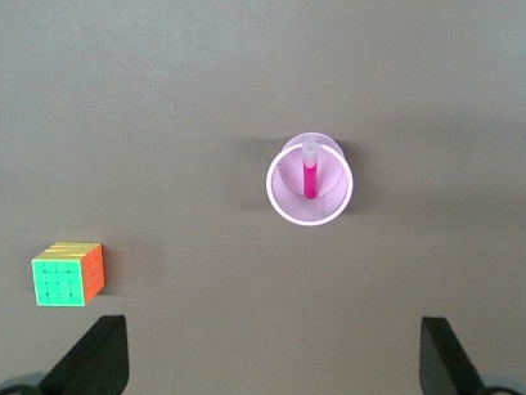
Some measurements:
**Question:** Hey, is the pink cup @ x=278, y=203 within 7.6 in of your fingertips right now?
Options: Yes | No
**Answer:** No

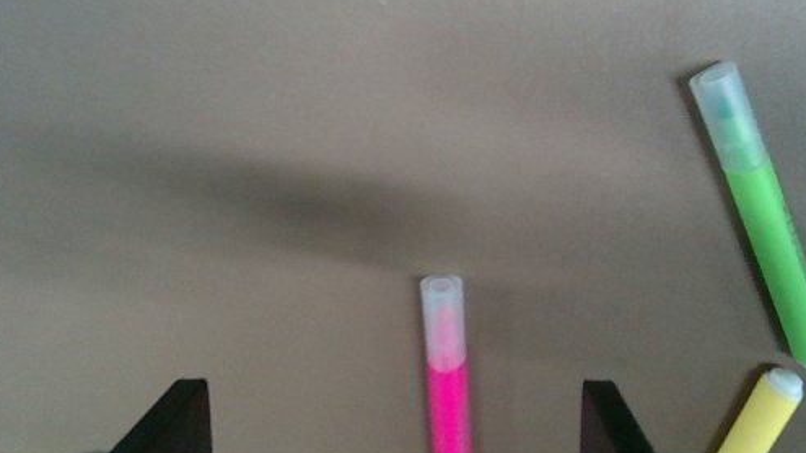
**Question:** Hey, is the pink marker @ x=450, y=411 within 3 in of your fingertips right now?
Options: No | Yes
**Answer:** No

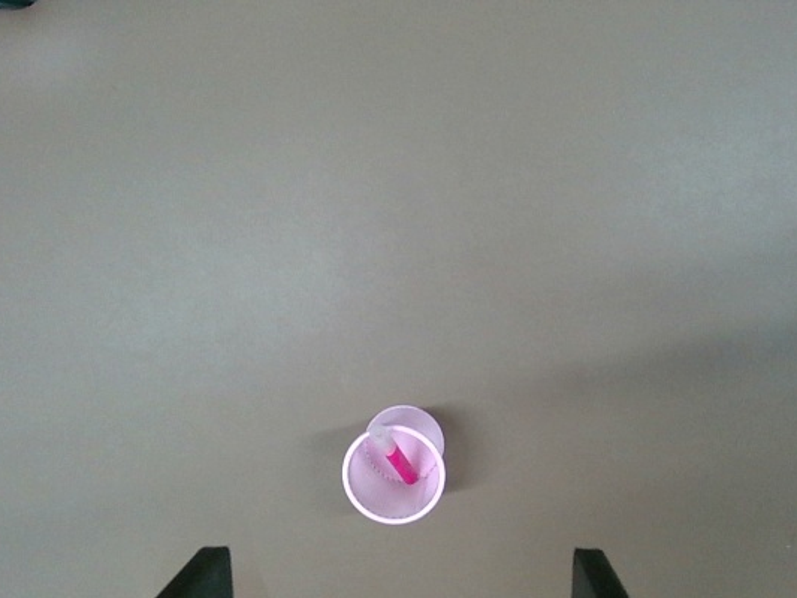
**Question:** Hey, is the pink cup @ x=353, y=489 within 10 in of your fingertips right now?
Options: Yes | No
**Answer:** No

